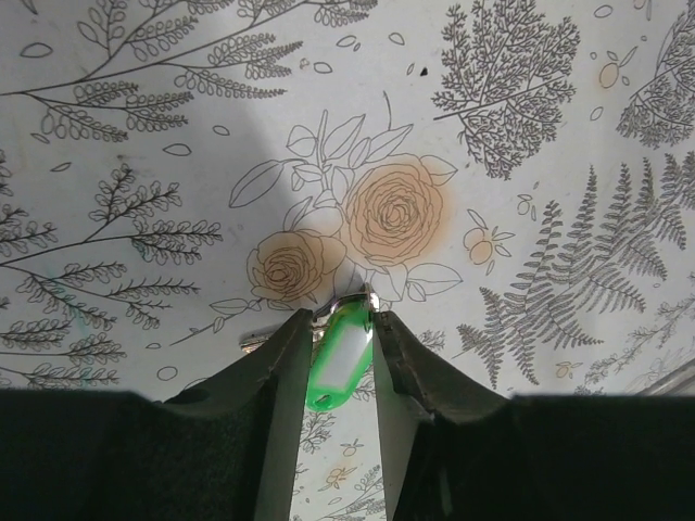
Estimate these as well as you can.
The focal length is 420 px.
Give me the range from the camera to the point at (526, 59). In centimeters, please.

~14.4 cm

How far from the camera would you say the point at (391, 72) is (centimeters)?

~12.9 cm

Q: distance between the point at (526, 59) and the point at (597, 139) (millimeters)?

~51 mm

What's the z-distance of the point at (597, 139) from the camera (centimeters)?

~16.9 cm

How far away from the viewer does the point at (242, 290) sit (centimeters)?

~14.1 cm

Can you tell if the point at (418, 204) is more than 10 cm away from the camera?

Yep

